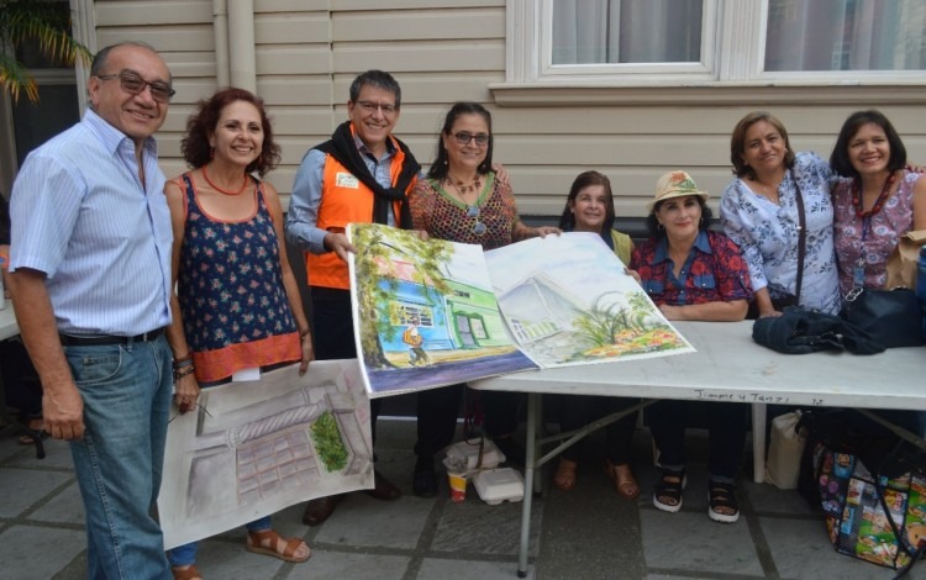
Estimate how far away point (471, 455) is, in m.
3.44
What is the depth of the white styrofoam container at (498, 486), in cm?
333.2
